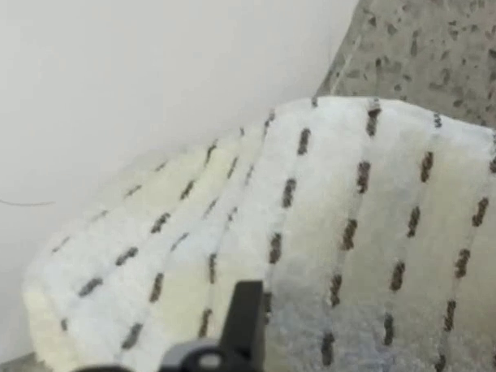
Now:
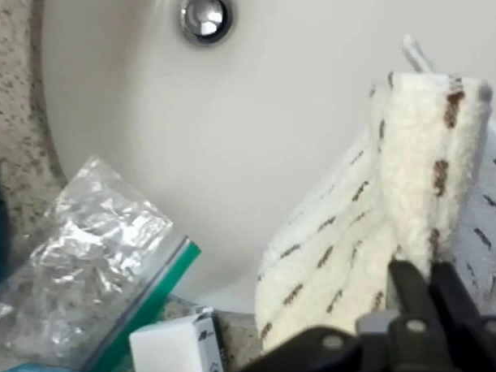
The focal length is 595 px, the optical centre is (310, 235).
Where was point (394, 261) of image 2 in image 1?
moved
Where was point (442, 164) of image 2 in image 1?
moved
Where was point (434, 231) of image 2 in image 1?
moved
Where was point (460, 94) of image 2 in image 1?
moved
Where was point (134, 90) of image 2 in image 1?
out of view
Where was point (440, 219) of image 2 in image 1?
moved
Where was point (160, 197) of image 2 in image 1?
out of view
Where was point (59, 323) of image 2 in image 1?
out of view
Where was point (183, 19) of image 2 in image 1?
out of view
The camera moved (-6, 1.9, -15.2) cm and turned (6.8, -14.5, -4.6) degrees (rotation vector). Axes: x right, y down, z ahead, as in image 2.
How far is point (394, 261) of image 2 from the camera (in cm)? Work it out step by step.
In image 1: it moved, so can't triangulate
Depth by eye ≈ 16.4 cm
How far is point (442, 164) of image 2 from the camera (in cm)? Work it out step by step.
In image 1: it moved, so can't triangulate
Depth by eye ≈ 16.0 cm
